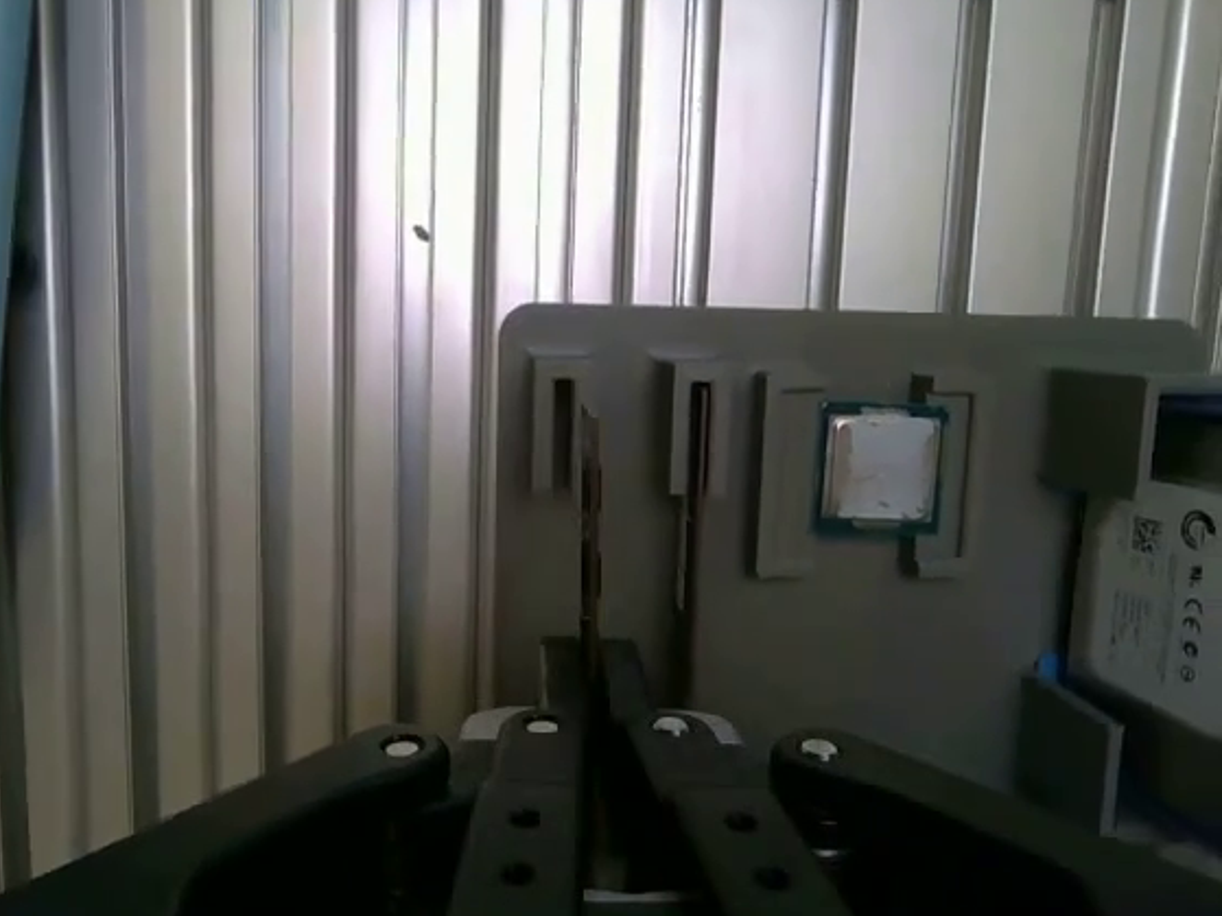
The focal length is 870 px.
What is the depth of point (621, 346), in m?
0.242
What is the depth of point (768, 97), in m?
0.244
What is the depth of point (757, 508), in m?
0.242
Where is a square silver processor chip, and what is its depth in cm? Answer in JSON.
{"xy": [879, 451], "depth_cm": 23.8}
